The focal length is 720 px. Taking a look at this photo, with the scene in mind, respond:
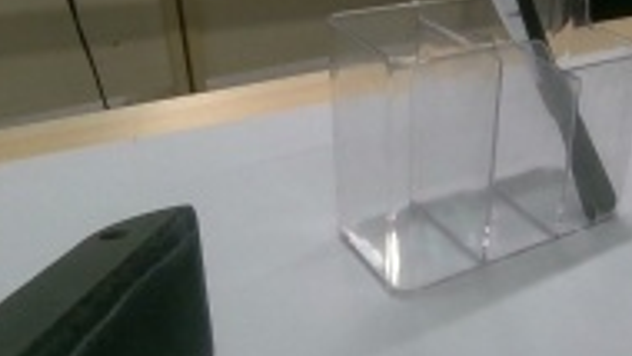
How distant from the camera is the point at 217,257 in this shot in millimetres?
323

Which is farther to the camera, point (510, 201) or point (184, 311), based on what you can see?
point (510, 201)

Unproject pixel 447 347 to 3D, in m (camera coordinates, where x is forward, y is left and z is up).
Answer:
(0.264, -0.049, -0.063)

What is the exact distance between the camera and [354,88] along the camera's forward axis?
0.901 ft

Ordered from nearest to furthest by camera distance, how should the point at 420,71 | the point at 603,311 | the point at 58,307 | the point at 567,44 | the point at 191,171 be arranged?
the point at 58,307, the point at 420,71, the point at 603,311, the point at 567,44, the point at 191,171

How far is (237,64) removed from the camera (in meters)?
1.621

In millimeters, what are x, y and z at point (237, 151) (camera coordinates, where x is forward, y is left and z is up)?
(406, 40, 14)

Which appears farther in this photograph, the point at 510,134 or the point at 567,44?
the point at 567,44

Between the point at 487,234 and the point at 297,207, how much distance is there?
0.099m

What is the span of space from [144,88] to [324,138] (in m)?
1.195

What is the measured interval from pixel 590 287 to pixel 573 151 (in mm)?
58

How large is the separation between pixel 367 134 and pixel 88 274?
0.201 m

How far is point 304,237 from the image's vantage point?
33.2 cm

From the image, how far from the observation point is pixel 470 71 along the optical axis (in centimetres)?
25.2

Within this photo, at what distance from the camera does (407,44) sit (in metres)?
0.300

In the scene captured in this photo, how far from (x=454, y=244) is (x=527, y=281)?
3.7 centimetres

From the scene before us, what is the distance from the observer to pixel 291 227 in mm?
339

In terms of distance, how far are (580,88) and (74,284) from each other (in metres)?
0.243

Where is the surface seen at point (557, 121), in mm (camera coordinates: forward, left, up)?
(282, -97, 23)

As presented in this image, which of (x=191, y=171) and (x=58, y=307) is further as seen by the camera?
(x=191, y=171)

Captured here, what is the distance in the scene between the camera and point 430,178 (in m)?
0.268

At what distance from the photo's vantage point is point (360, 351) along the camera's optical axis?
26.7cm

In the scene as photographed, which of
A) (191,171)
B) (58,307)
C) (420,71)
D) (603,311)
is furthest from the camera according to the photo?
(191,171)
